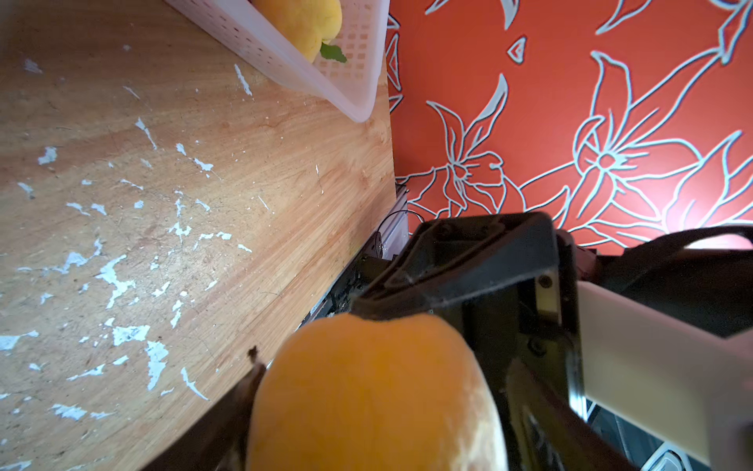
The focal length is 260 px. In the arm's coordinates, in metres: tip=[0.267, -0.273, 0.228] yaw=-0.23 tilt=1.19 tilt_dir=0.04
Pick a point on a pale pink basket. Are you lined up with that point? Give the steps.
Pale pink basket: pixel (231, 20)
Going straight down, the gripper lands at: (88, 283)
Error right in the image ≈ 0.042 m
Error up in the image ≈ 0.141 m
Image right, in the arm's axes = (cos(yaw), sin(yaw)) = (cos(-0.23), sin(-0.23)) = (0.974, -0.228)
Image up, in the arm's axes = (-sin(yaw), cos(yaw)) = (0.228, 0.974)
Move = error right · image right + error up · image up = 0.042 · (0.974, -0.228) + 0.141 · (0.228, 0.974) = (0.073, 0.128) m
Goal = tip + move = (0.267, -0.273) + (0.073, 0.128) = (0.340, -0.145) m
Distance to move = √(0.073² + 0.128²) = 0.147 m
Lined up (within 0.02 m)? 0.147 ≥ 0.02, so no
